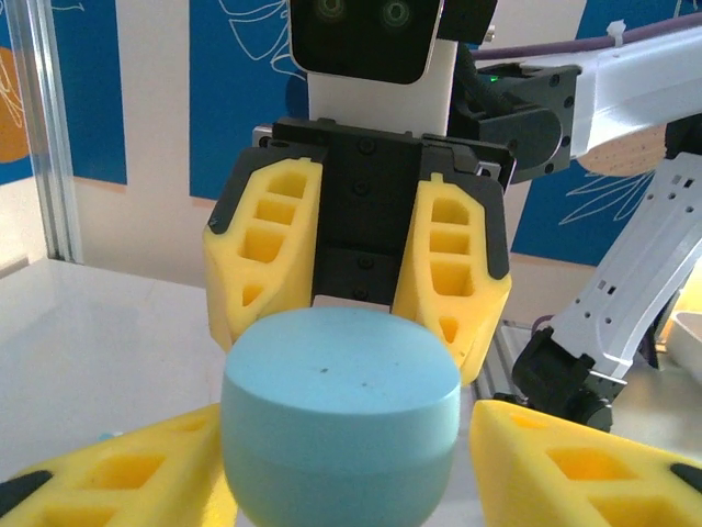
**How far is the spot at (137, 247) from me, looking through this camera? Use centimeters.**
77.6 cm

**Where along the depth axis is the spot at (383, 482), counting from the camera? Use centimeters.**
6.4 cm

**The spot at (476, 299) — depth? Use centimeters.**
10.4 cm

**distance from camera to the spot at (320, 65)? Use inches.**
5.3 in

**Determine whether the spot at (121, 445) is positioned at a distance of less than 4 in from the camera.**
Yes

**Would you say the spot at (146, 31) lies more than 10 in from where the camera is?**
Yes

